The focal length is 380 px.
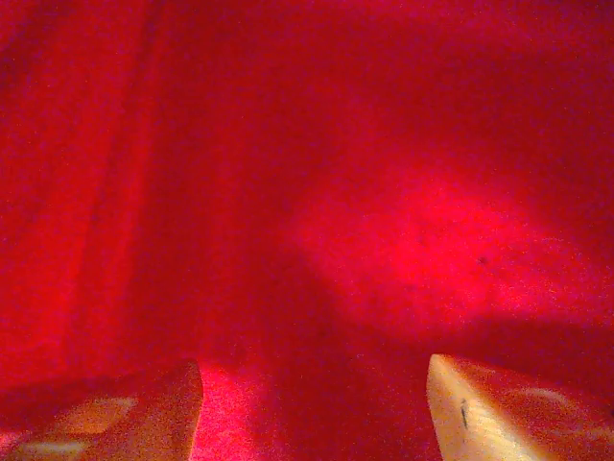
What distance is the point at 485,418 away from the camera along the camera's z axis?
6.5cm

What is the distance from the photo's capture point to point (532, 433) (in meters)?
0.058

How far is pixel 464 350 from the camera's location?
114 millimetres

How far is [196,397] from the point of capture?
9.1cm

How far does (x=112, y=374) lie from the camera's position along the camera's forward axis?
125mm

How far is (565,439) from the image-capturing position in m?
0.059

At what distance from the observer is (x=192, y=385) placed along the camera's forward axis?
89 millimetres

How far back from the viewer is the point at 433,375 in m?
0.091

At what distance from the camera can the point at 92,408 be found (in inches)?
2.80
